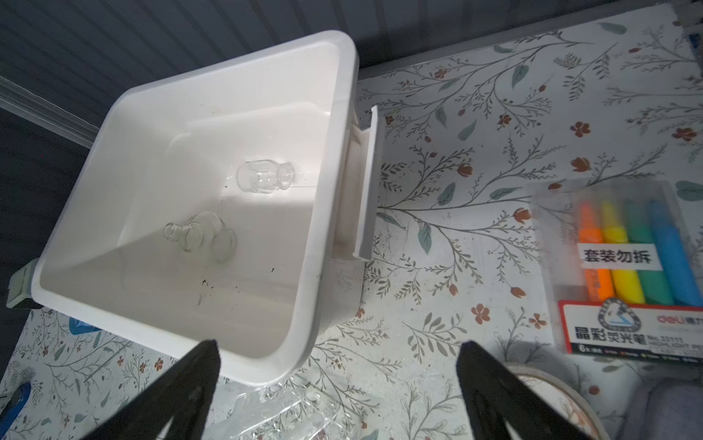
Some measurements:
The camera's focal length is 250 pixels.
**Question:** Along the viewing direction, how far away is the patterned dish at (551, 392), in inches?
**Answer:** 8.2 inches.

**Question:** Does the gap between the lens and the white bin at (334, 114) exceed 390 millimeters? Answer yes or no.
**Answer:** No.

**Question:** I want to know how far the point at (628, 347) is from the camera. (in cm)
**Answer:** 18.9 centimeters.

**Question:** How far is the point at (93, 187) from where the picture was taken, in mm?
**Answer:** 274 millimeters.

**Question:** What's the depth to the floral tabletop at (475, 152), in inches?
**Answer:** 11.6 inches.

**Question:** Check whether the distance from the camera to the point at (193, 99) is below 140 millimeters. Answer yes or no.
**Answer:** No.

